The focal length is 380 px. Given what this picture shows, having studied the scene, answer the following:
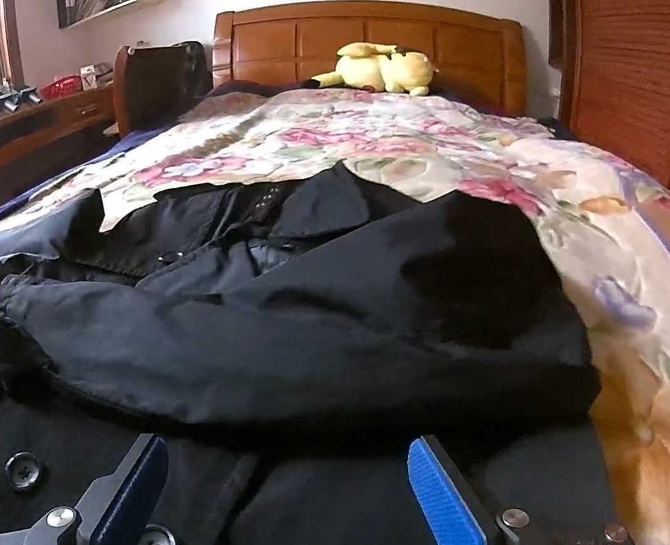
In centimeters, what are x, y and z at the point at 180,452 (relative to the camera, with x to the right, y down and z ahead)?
(-6.9, 8.0, 14.9)

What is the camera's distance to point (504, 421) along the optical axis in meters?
0.16

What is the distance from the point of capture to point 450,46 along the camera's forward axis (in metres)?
1.42

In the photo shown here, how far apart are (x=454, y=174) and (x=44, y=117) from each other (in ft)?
4.84

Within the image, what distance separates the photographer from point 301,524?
0.12 meters

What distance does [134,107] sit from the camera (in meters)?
1.08

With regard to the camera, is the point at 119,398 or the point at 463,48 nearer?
the point at 119,398

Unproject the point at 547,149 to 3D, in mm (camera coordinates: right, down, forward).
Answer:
(474, -289, 731)

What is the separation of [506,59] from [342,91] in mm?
791

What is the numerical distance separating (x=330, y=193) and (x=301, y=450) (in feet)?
0.92

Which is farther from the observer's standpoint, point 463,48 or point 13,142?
point 463,48

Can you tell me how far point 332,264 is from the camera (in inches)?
8.80

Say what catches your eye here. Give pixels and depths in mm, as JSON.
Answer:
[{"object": "dark chair", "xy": [160, 77], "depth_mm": 1182}, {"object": "wooden headboard", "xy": [365, 35], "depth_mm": 1455}]

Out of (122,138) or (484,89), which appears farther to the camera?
(484,89)

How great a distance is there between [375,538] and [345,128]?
0.96m

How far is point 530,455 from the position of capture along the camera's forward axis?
0.460 feet

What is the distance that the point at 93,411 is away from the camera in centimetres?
16.1

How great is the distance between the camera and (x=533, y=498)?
12.0 centimetres
